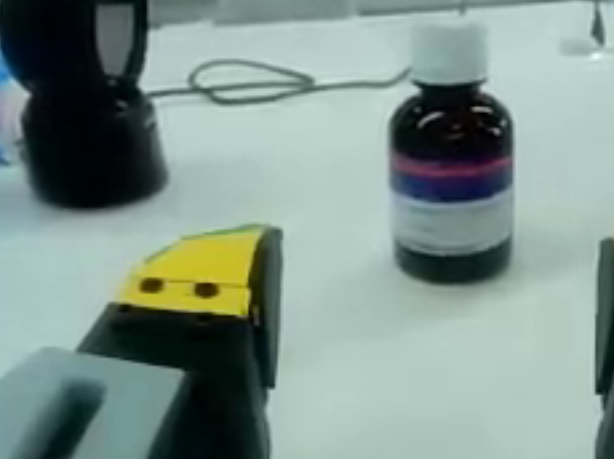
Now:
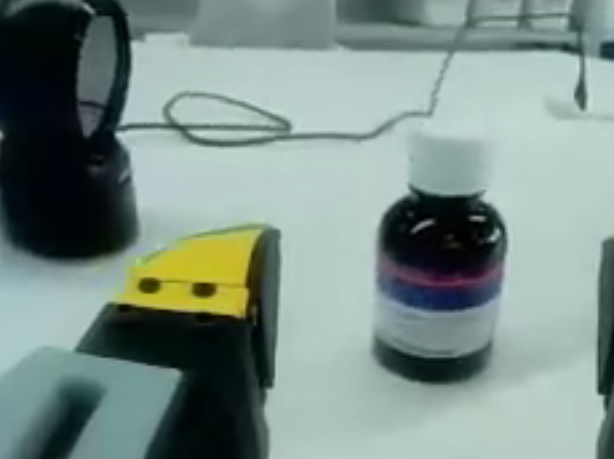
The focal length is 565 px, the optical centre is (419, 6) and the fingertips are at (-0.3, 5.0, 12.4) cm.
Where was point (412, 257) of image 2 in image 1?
[422, 150]
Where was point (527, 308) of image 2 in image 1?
[542, 211]
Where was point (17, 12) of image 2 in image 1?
out of view
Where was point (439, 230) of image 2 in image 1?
[446, 121]
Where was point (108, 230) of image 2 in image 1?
[137, 176]
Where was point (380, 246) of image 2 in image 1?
[392, 148]
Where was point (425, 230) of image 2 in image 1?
[433, 122]
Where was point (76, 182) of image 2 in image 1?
[102, 137]
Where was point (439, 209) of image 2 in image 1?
[444, 100]
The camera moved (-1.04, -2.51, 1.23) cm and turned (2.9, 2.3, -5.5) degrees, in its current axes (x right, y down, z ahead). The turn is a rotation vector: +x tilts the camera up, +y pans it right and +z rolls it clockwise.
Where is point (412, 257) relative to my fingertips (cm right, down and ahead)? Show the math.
In image 1: (422, 150)
Lens distortion: too large to triangulate
Depth by eye ~ 17.7 cm
Right of the camera ~ -0.2 cm
Down from the camera ~ 8.5 cm
Offset = (right, down, depth) - fingertips = (-0.2, 8.5, 17.7) - (-0.3, 5.0, 12.4) = (0.1, 3.5, 5.3) cm
Between the fingers? no
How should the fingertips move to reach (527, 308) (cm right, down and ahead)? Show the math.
In image 1: (542, 211)
Lens distortion: too large to triangulate
Depth by eye ~ 23.4 cm
Right of the camera ~ 5.1 cm
Down from the camera ~ 14.2 cm
Offset = (right, down, depth) - fingertips = (5.1, 14.2, 23.4) - (-0.3, 5.0, 12.4) = (5.4, 9.2, 11.0) cm
Between the fingers? no
